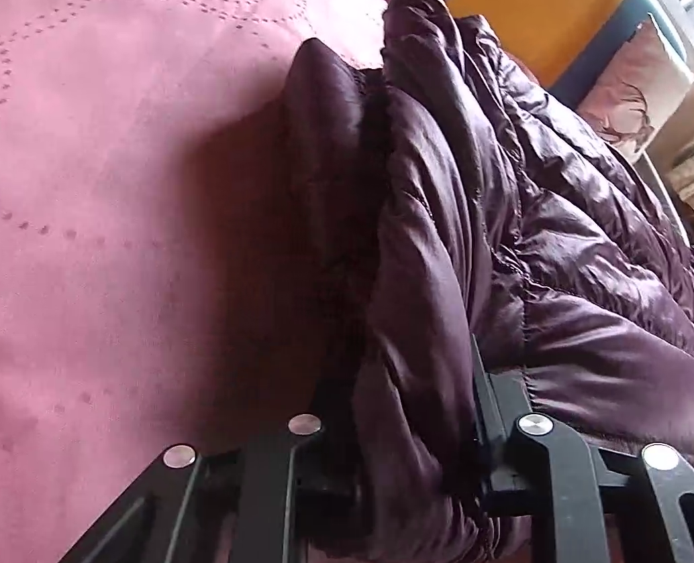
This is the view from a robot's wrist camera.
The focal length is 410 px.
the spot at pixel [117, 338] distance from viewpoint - 4.5 in
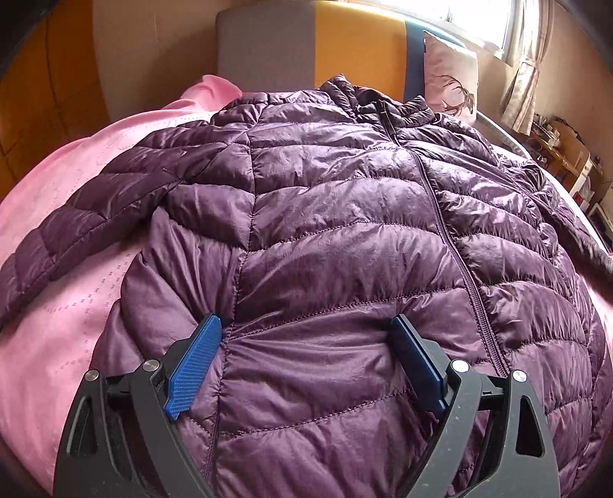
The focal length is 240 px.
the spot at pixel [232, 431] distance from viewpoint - 3.0 in
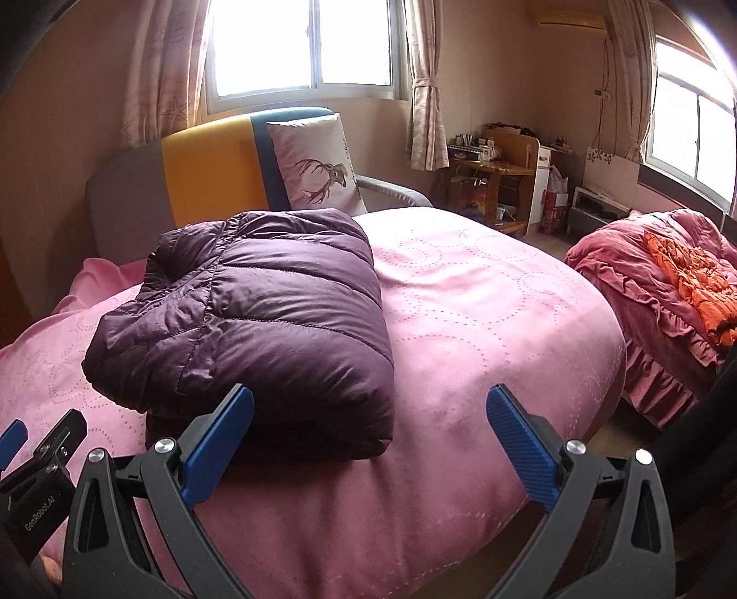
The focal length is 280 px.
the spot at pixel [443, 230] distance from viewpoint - 21.5 in
